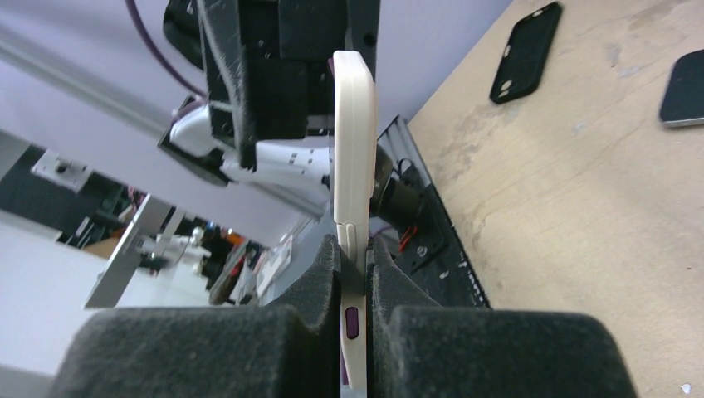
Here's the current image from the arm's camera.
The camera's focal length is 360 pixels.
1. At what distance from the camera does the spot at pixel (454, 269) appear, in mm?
433 mm
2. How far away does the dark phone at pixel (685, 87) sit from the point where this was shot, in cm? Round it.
30 cm
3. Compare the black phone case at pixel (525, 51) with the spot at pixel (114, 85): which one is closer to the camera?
The black phone case at pixel (525, 51)
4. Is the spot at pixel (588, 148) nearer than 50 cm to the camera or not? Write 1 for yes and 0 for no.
1
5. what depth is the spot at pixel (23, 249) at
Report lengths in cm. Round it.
226 cm
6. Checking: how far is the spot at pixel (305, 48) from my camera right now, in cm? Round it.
20 cm
